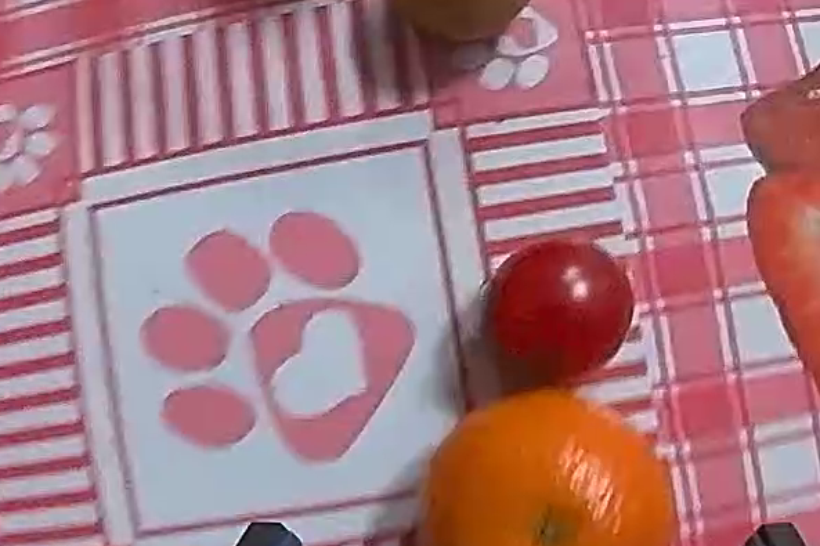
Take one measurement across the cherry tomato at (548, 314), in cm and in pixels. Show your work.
True size: about 2.4 cm
Opposite edges: (482, 318), (635, 309)
Size in the image = sqrt((635 - 482)^2 + (318 - 309)^2) = 153 px
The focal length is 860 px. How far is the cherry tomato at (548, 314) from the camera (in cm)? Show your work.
Depth = focal length * true size / size in the image = 860 * 2.4 / 153 = 13.5 cm
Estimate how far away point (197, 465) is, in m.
0.14
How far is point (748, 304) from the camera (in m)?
0.15
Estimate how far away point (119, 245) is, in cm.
14.6
